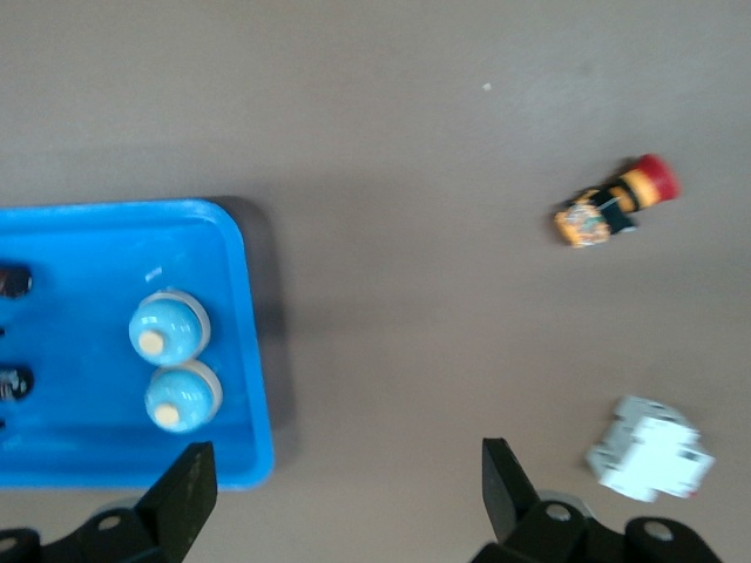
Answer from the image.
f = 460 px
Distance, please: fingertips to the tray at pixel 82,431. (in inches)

16.1

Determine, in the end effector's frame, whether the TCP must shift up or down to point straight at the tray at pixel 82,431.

down

